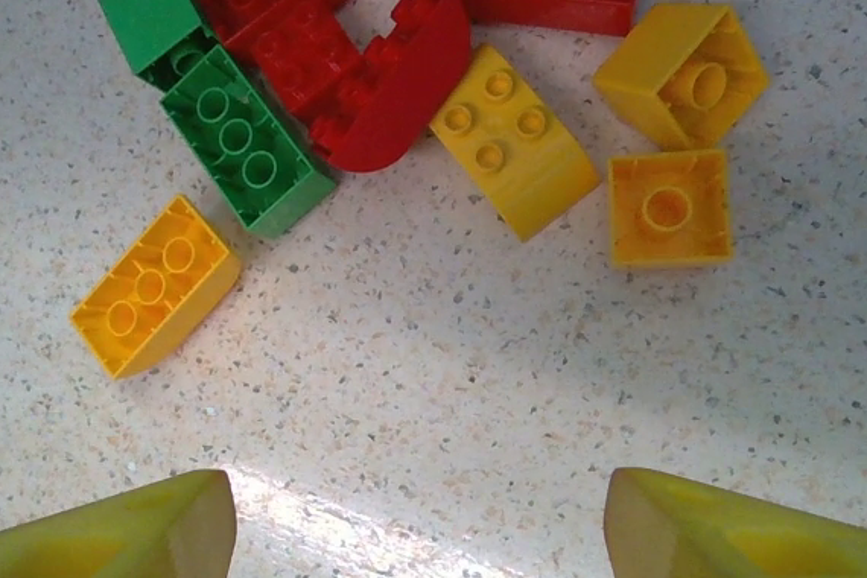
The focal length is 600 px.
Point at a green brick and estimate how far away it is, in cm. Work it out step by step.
Position in the image: (263, 171)
Edges: (183, 78), (302, 217)
Size in the image = √((302 − 183)² + (217 − 78)²) = 183 px
Actual size ≈ 6.7 cm
Distance from the camera = focal length × actual size / size in the image = 600 × 6.7 / 183 = 22.0 cm
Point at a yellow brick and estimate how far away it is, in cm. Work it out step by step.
Position in the image: (504, 136)
Edges: (460, 82), (565, 211)
Size in the image = √((565 − 460)² + (211 − 82)²) = 166 px
Actual size ≈ 5.3 cm
Distance from the camera = focal length × actual size / size in the image = 600 × 5.3 / 166 = 19.2 cm
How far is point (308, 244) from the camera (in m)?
0.219
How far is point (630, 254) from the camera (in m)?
0.171
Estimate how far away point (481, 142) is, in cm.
18.6
